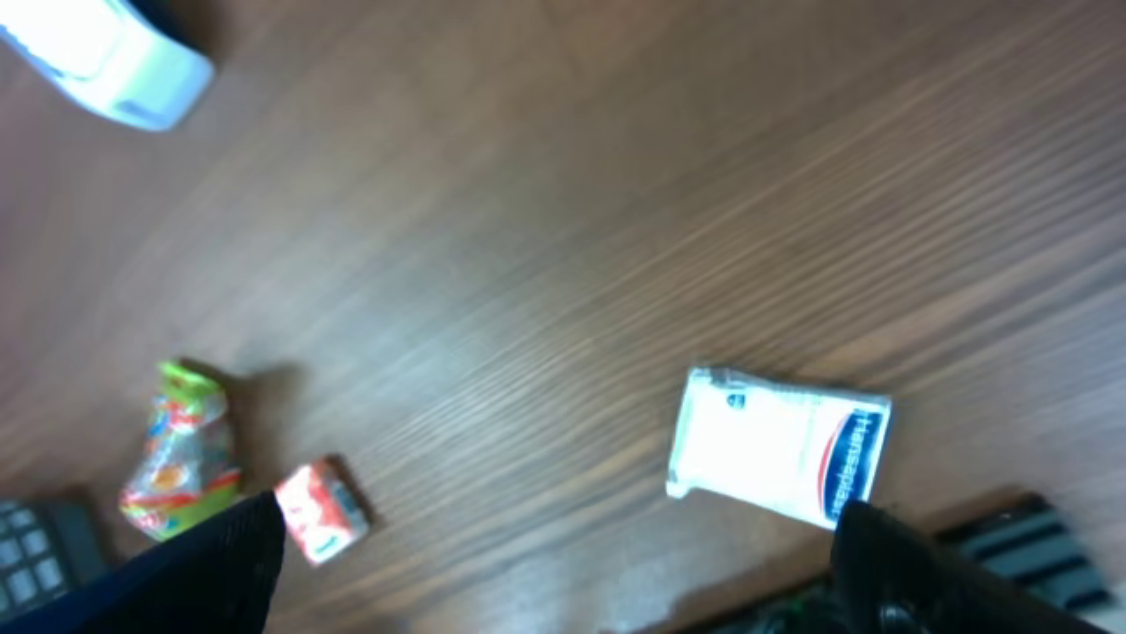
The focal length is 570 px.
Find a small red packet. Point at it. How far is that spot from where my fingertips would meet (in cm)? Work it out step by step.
Where the fingertips would meet: pixel (556, 524), depth ≈ 9.5 cm
Small red packet: pixel (322, 513), depth ≈ 45.4 cm
Forward = object depth - fingertip depth = 45.4 - 9.5 = 35.9 cm
Right of the fingertips ≈ -18.8 cm
Down from the fingertips ≈ 12.4 cm
Distance = √(forward² + right² + down²) = √(35.9² + (-18.8)² + 12.4²) = 42.4 cm
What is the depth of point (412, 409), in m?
0.451
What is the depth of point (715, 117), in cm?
35.8
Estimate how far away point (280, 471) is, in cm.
50.3
